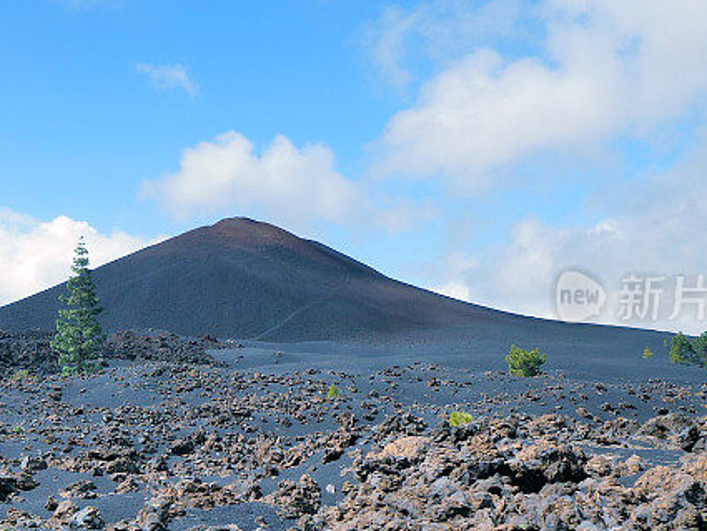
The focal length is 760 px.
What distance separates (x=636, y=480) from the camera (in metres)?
8.53

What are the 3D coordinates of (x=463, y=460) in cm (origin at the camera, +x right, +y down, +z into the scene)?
(129, 235, 921)

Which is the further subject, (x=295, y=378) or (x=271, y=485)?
(x=295, y=378)

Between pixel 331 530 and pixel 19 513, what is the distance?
392 cm

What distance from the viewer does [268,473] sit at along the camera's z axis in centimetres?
1291

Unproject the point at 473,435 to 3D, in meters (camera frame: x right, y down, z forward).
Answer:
(1.73, 2.52, 11.36)

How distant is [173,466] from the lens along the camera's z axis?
48.9 ft

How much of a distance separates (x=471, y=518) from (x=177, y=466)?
29.7 ft

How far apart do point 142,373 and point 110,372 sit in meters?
2.55

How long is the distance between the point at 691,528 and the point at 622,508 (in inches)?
43.6

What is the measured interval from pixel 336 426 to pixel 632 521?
13495 mm

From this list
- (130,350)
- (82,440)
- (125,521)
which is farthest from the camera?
(130,350)

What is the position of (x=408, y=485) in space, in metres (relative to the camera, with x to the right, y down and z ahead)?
(0.64, 2.64, 9.11)

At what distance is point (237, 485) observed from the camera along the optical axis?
37.9 feet

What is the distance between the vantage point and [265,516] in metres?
9.30

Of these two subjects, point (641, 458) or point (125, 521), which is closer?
point (125, 521)

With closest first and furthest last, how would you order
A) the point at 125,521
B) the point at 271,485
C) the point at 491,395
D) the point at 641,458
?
the point at 125,521 < the point at 641,458 < the point at 271,485 < the point at 491,395

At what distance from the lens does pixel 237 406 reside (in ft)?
71.9

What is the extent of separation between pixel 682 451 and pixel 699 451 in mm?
498

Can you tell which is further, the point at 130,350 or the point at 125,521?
the point at 130,350

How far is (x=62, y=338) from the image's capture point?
36.4 m

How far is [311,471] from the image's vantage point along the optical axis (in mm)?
12455

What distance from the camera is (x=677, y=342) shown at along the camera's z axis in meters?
65.5
